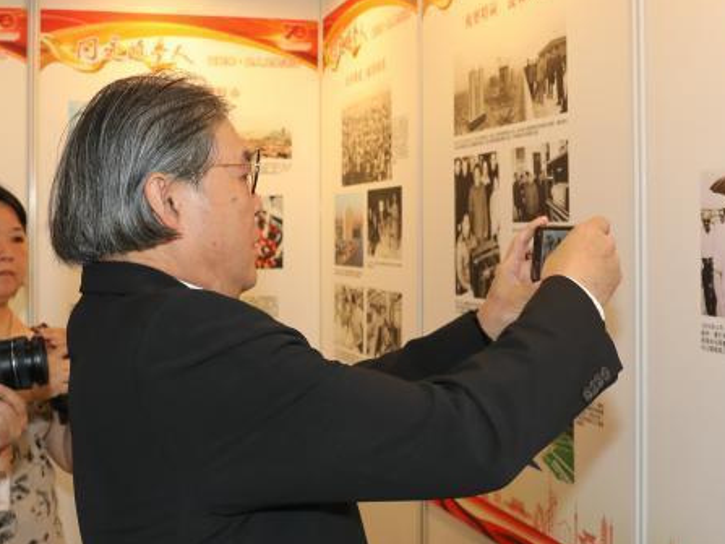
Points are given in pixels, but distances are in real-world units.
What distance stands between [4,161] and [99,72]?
0.52 m

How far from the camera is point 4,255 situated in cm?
293

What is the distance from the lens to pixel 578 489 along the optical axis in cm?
263

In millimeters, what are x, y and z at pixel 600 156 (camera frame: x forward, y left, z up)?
(2516, -495, 239)

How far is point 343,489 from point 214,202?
16.7 inches

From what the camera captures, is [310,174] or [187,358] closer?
[187,358]

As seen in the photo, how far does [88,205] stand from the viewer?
59.0 inches

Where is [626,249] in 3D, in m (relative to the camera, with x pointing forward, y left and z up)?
(2.39, -0.52, 0.04)

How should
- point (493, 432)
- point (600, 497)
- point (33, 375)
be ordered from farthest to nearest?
point (600, 497)
point (33, 375)
point (493, 432)

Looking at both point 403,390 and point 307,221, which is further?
point 307,221

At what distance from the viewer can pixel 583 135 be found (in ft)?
8.53

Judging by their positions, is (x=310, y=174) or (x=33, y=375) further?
(x=310, y=174)

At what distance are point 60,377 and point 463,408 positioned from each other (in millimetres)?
1405

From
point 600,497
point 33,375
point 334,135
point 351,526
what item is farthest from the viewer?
point 334,135

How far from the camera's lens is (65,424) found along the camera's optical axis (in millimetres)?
2798

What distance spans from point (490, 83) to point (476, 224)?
364mm

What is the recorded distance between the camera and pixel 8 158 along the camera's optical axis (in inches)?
193

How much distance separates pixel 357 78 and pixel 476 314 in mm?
2742

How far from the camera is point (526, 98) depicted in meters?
2.89

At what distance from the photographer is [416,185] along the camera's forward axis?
3.71 m

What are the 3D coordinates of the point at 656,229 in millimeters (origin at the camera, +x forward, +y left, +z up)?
(2297, -559, 80)

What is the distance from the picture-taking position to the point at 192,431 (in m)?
1.32

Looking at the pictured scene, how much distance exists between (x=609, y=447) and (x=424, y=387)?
4.39ft
